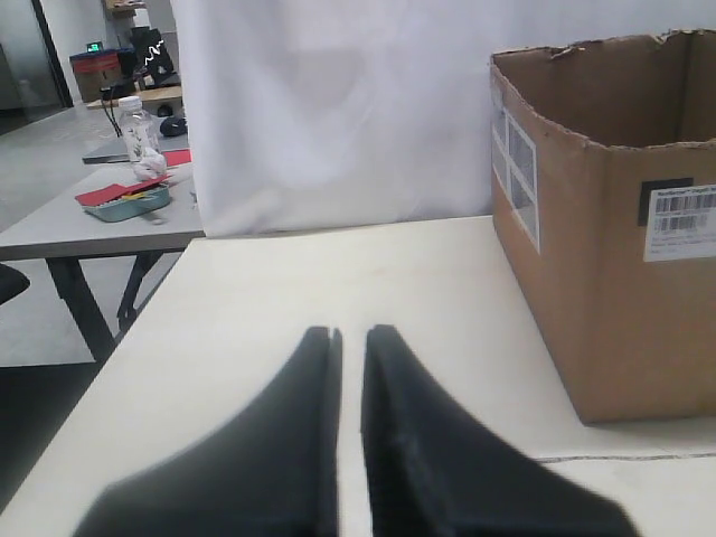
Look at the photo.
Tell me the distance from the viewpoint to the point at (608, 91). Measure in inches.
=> 23.3 in
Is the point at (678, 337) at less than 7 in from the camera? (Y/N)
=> N
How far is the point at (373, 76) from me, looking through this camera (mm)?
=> 624 mm
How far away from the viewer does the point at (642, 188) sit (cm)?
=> 29.3 cm
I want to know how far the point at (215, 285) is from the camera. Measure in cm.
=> 61.3 cm
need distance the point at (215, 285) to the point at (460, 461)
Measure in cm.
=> 57.3 cm
